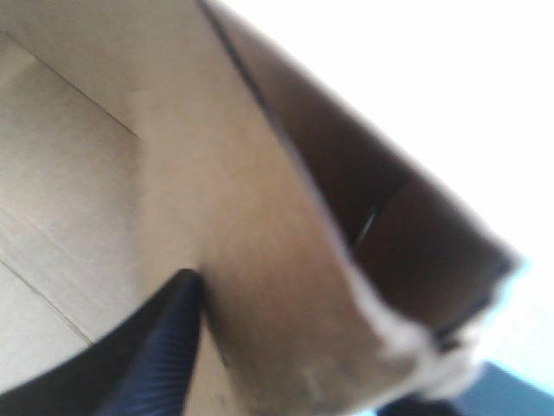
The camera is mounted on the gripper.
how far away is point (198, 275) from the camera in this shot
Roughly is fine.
0.11 m.
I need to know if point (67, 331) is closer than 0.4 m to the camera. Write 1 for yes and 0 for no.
1
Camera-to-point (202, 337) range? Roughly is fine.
It's about 0.12 m away.
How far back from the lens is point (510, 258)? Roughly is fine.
About 0.26 m from the camera.
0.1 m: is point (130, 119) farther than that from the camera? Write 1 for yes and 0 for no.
1
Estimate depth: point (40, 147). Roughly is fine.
Around 0.25 m.
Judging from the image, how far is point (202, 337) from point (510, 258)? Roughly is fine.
~0.22 m
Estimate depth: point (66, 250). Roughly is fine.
0.23 m.
